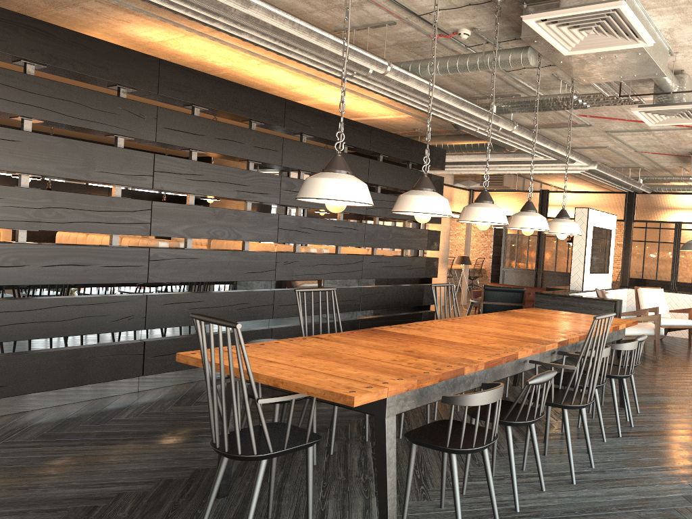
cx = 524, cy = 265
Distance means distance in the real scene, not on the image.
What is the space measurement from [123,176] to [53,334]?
1.27 metres

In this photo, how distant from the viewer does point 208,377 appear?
7.81ft

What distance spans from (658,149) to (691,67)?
3817mm

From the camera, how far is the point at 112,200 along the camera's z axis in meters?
4.34

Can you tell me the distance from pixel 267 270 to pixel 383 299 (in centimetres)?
174

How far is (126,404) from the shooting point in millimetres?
4319

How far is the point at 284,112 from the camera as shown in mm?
5643

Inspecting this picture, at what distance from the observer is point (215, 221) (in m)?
5.09

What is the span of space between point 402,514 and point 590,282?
257 inches

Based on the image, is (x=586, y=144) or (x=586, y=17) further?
(x=586, y=144)

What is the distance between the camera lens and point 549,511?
3.02 m

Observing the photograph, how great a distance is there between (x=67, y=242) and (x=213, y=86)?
7.89 feet

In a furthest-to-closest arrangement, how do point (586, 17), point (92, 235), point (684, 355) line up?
point (684, 355)
point (92, 235)
point (586, 17)

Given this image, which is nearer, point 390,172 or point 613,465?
point 613,465

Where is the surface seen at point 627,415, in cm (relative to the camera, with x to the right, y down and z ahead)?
(88, 128, 479)

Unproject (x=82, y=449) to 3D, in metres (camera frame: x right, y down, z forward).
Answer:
(-2.68, 1.12, 3.41)

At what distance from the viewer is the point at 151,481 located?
3051 mm

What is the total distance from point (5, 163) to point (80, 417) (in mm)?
1805

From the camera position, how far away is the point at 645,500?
3.24 meters

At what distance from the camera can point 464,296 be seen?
13.3 metres

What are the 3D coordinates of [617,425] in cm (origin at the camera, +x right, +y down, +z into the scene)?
(73, 124, 436)

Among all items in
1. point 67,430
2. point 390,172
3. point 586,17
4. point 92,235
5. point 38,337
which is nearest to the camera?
point 586,17

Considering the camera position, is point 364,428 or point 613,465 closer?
point 613,465
